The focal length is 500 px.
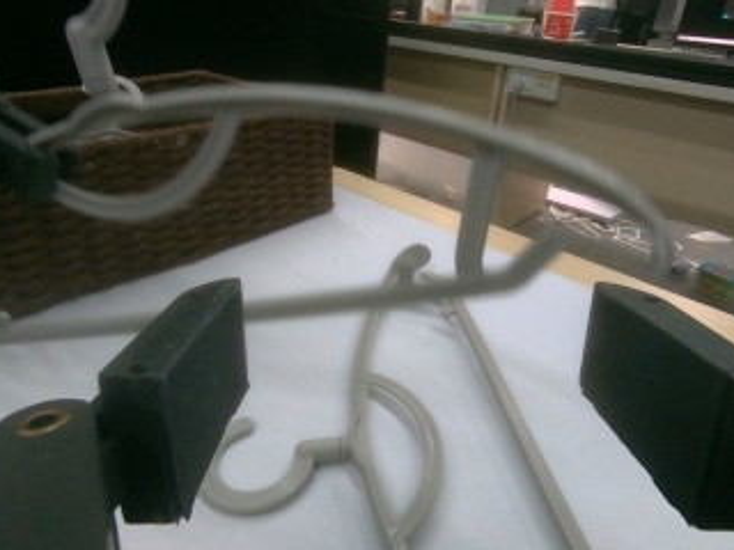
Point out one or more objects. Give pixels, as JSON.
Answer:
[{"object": "lifted hanger", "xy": [342, 108]}]

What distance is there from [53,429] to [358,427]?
0.240 meters

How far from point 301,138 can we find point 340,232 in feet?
0.339

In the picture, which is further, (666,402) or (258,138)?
(258,138)

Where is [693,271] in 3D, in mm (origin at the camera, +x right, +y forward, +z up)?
(1213, 1835, 13)

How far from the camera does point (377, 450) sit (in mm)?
284

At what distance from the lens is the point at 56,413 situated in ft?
0.209

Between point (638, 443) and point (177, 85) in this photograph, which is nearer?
point (638, 443)

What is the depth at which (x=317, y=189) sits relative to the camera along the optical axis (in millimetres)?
541

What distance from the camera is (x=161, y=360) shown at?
2.70 inches

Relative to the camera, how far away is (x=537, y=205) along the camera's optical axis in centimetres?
224.4

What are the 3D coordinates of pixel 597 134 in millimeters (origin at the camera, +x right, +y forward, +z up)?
(723, 1556, 442)

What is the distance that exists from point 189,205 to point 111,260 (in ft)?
0.256

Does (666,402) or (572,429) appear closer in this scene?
(666,402)

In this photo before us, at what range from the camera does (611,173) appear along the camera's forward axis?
156.8cm

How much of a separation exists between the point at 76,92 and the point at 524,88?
4.751 ft

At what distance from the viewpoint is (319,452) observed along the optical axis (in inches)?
10.62

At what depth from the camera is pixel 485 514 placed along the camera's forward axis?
252 mm
